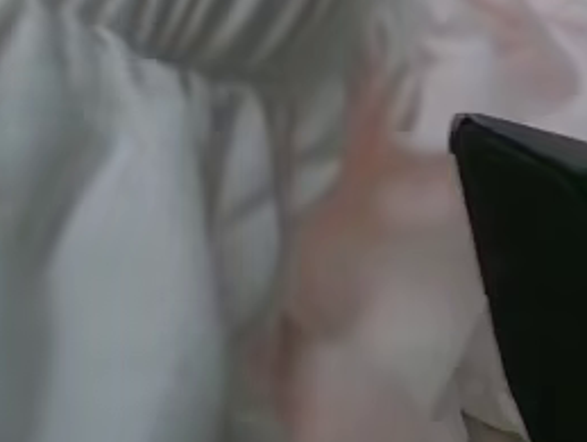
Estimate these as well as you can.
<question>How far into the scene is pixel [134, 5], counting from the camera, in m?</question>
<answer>0.066 m</answer>
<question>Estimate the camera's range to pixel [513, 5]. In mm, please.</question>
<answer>133 mm</answer>
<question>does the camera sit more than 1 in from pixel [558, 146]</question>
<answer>yes</answer>
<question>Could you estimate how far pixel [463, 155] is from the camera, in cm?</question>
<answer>10.4 cm</answer>
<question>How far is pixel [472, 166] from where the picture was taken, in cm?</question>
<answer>10.2 cm</answer>
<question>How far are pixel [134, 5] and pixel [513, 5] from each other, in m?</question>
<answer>0.082 m</answer>
